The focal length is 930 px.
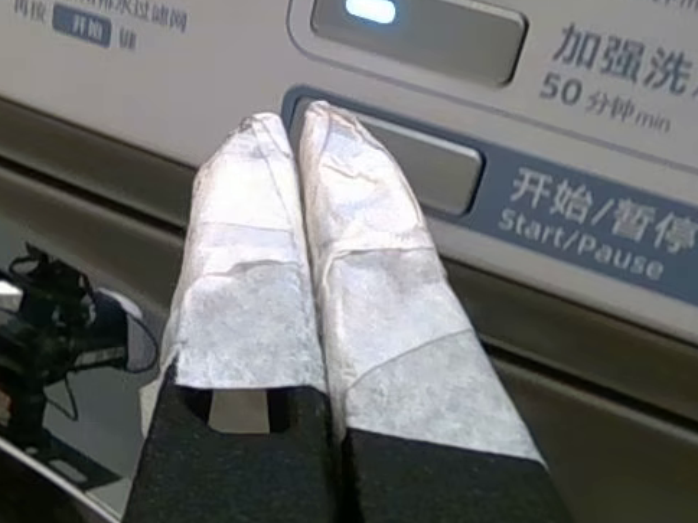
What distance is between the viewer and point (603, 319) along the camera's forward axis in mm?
148

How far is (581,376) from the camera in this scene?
15.4 cm

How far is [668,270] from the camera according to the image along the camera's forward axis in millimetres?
142

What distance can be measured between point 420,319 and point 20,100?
98 mm

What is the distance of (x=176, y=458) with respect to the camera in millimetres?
81

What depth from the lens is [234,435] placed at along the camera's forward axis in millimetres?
84

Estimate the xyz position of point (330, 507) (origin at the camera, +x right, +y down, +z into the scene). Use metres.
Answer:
(-0.002, 0.020, 0.081)

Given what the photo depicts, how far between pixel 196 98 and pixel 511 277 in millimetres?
57

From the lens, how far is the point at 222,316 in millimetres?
95

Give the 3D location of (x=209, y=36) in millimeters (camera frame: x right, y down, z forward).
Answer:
(-22, -36, 145)

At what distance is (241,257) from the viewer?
0.102 metres

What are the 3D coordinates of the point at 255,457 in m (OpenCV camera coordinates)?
(-0.008, 0.017, 0.083)

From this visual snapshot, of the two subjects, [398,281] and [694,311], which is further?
[694,311]

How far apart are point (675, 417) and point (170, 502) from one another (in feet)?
0.323

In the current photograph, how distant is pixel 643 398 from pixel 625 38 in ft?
0.184

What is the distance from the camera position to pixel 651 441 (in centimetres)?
15.3

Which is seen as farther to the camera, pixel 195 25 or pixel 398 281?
pixel 195 25

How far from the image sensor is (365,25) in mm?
138

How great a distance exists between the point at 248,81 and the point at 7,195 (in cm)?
5.7

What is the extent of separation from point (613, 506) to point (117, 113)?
0.335 ft

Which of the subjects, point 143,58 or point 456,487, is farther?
point 143,58
